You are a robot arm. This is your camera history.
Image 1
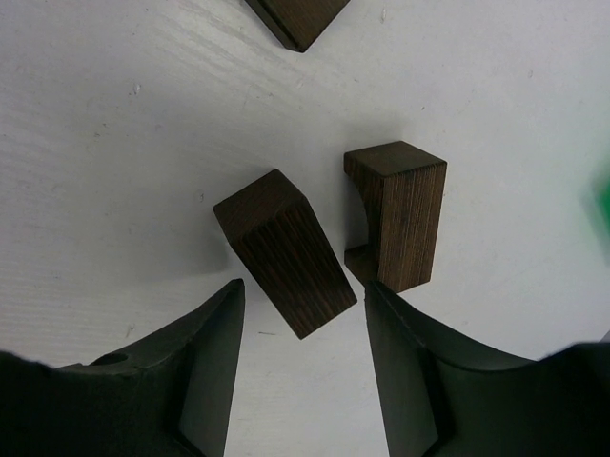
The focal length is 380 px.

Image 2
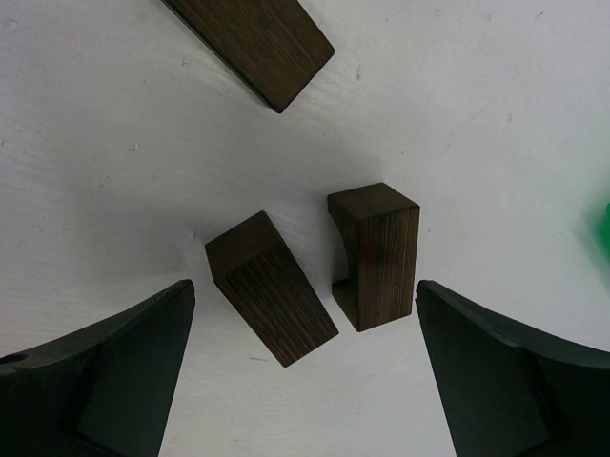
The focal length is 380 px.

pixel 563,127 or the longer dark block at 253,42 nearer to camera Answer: longer dark block at 253,42
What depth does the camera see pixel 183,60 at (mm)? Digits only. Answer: 123
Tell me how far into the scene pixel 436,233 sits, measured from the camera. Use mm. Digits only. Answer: 202
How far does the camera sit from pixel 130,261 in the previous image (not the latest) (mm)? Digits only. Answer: 138
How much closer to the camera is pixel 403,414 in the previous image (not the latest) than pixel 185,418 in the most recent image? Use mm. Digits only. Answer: 107
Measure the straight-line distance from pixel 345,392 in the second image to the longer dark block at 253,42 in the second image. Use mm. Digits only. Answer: 203
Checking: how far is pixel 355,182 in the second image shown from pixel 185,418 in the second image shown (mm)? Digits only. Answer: 151
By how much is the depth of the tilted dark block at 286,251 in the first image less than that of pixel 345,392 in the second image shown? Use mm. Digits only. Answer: 106
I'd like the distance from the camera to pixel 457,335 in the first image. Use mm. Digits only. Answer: 89
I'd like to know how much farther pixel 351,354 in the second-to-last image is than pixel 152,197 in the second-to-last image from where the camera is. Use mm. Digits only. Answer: 91
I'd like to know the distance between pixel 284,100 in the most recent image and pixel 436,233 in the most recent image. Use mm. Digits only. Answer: 115
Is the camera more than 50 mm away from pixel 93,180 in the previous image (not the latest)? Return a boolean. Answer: true
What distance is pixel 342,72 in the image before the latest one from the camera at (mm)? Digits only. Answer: 136
